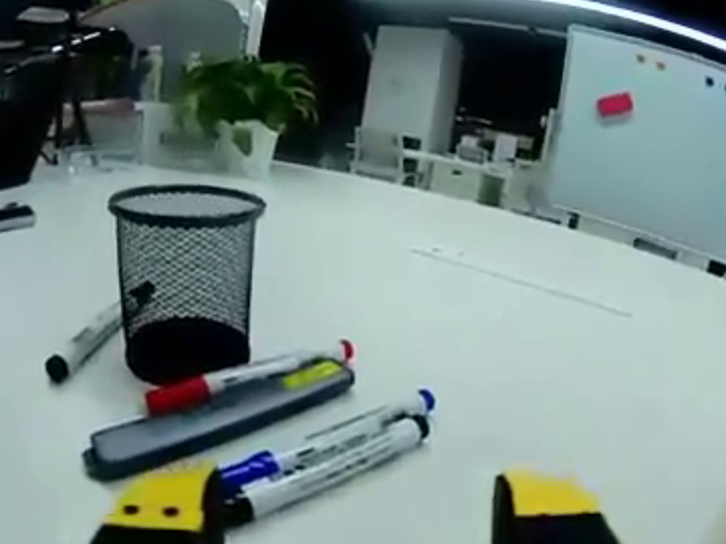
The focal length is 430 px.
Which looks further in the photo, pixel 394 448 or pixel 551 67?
pixel 551 67

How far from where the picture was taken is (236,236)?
205 millimetres

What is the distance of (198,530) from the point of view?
2.82 inches

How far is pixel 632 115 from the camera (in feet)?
3.285

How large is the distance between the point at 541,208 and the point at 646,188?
34.1 centimetres

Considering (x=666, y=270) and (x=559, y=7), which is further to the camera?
(x=559, y=7)

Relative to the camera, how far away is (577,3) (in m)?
2.814

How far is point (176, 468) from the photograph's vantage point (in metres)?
0.160

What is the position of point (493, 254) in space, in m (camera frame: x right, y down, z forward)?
(0.187, -0.025, 0.592)

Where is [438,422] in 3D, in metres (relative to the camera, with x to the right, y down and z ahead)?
(0.042, 0.084, 0.225)

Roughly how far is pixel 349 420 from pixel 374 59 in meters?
5.619

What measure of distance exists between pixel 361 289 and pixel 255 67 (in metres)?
0.722

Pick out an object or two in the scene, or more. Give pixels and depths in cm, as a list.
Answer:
- red-capped marker (247, 377): 21.8 cm
- black-capped marker (87, 341): 21.6 cm
- whiteboard (680, 158): 94.7 cm
- flat dark laser pointer (218, 420): 18.1 cm
- table (545, 375): 28.9 cm

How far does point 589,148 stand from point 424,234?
2.606ft

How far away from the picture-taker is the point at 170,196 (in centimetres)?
24.7

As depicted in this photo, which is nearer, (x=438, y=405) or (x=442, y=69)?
(x=438, y=405)

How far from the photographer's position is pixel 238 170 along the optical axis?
0.972m

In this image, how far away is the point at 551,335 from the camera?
361mm
